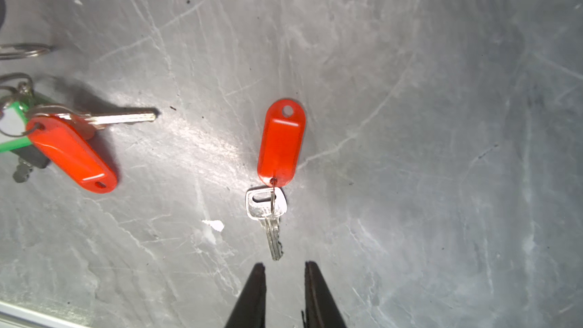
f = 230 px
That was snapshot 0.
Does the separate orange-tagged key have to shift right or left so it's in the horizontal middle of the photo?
right
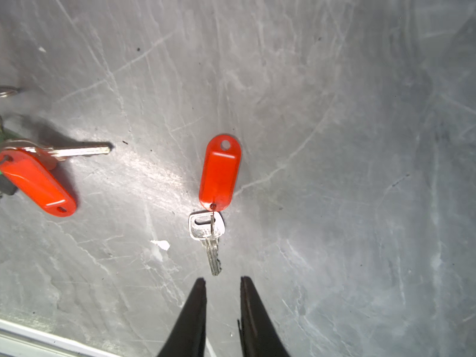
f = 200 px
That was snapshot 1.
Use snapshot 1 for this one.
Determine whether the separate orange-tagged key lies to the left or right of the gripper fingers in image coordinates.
left
